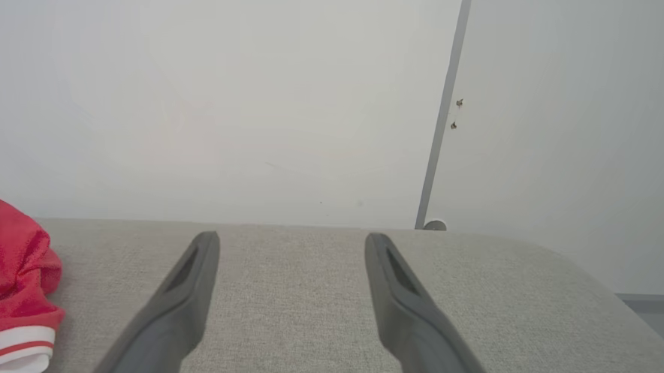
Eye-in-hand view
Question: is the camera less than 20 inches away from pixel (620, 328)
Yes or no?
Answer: Yes.

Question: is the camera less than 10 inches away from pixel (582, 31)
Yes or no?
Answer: No.

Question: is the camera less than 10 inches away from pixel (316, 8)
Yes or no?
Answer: No.

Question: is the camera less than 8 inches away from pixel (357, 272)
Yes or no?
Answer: No.

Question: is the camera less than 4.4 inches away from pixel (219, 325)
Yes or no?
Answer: No.

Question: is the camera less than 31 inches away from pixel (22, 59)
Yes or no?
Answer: Yes.

